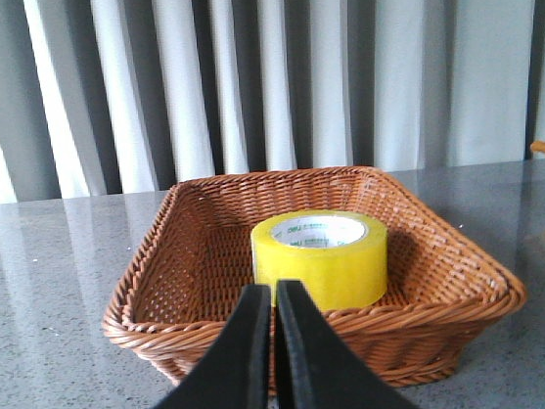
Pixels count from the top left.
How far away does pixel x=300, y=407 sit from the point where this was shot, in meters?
0.070 meters
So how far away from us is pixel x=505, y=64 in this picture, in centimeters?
74.8 centimeters
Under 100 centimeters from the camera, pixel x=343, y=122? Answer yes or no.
yes
